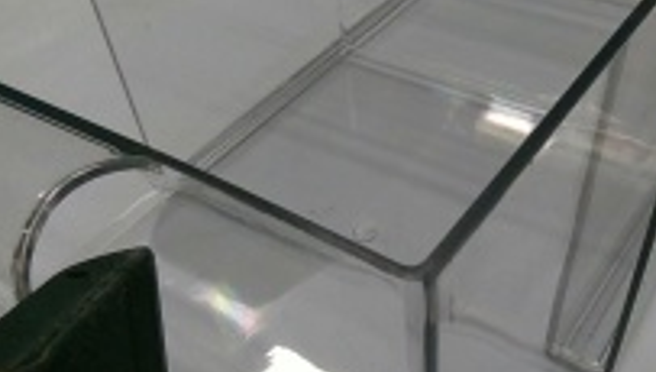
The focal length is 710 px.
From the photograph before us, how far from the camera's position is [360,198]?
231mm

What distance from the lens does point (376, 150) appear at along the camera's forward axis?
0.816 feet

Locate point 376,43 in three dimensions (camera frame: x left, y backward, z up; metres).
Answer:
(-0.021, -0.296, 0.058)

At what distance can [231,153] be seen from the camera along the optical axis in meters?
0.256

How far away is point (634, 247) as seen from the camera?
13.7 cm

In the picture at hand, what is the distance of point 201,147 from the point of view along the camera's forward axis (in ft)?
0.850

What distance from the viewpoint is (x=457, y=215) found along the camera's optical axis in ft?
0.721

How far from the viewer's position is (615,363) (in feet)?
0.561

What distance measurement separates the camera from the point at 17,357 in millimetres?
68

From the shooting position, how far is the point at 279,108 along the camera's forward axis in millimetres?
271
